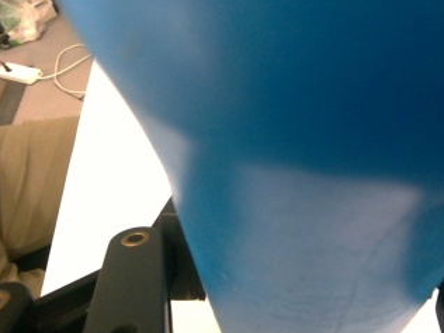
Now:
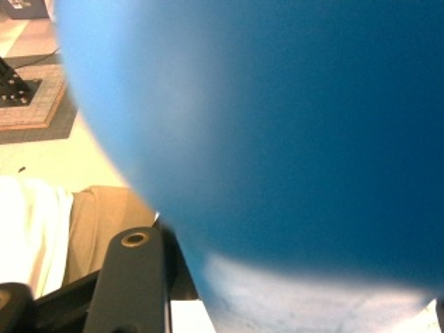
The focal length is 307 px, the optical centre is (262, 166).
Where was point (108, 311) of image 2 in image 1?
on the gripper
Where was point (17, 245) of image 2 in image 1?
out of view
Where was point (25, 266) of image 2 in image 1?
out of view
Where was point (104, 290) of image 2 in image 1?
on the gripper
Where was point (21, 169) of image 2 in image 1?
out of view
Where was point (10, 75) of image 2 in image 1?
out of view
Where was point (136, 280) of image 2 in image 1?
on the gripper
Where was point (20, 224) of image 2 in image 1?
out of view
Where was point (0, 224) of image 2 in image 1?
out of view
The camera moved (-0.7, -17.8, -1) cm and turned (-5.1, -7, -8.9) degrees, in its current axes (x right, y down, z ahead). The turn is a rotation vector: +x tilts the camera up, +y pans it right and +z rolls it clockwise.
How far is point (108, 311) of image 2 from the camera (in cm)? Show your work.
In image 1: it moves with the camera, so can't triangulate
Estimated depth ≈ 5.4 cm
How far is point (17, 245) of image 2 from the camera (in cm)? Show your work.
In image 1: out of view, so can't triangulate
Estimated depth ≈ 33.4 cm
